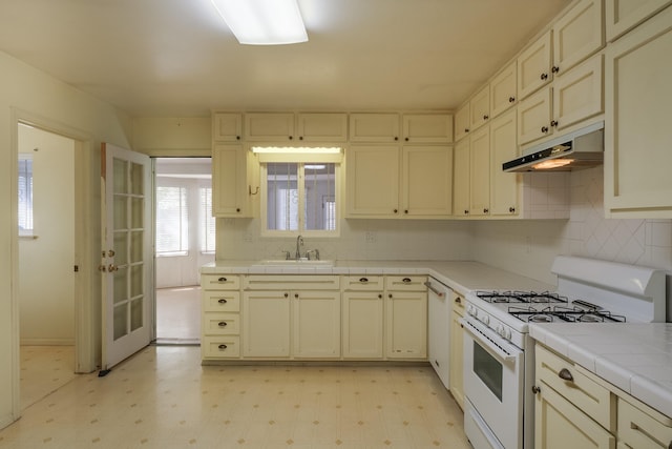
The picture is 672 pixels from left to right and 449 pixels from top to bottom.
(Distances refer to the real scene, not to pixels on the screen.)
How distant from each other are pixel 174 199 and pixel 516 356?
22.5 feet

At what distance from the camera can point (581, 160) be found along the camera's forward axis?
1.79 meters

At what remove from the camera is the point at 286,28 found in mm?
2002

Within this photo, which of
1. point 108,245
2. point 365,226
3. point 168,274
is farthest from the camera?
point 168,274

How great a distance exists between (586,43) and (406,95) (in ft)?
5.30

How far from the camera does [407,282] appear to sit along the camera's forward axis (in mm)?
3256

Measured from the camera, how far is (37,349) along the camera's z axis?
375 cm

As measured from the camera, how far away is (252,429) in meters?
2.33

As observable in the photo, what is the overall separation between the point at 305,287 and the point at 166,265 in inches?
190

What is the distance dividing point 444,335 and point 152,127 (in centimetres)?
362

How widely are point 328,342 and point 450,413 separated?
3.94 feet

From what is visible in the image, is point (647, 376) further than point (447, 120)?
No

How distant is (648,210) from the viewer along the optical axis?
130 cm

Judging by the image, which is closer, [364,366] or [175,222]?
[364,366]

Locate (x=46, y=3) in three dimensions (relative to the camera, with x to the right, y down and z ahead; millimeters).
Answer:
(-1492, -1137, 1818)

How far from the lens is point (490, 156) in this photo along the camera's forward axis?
265 cm

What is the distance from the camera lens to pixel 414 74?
267cm

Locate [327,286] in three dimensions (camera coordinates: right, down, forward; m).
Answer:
(-0.08, 0.57, 3.27)

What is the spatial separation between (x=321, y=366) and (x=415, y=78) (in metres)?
2.66

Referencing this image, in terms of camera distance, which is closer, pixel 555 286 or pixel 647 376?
pixel 647 376

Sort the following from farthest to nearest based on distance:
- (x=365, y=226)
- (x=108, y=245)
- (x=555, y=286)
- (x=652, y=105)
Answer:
(x=365, y=226) → (x=108, y=245) → (x=555, y=286) → (x=652, y=105)

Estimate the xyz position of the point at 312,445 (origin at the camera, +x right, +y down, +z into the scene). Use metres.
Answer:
(-0.15, 1.36, 2.17)

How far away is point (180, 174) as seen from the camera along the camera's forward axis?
21.3 feet
